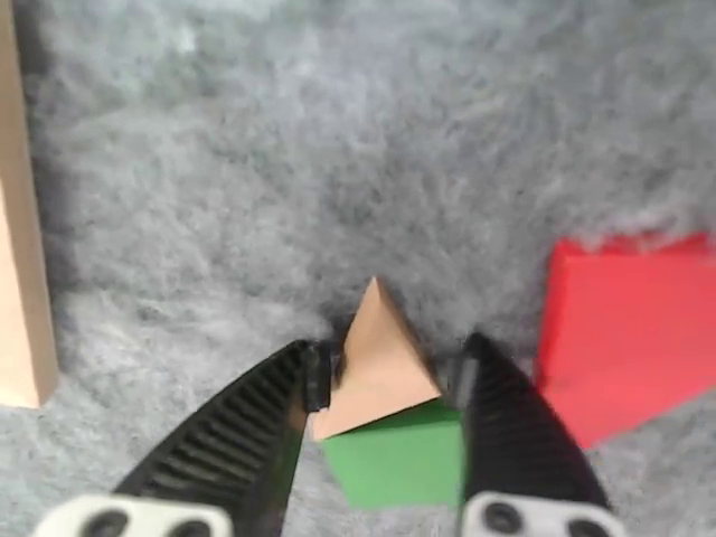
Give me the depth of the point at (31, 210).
approx. 0.093m
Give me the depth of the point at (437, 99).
approx. 0.080m
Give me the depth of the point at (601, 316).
approx. 0.098m
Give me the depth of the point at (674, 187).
approx. 0.087m
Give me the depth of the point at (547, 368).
approx. 0.108m
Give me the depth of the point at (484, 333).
approx. 0.110m
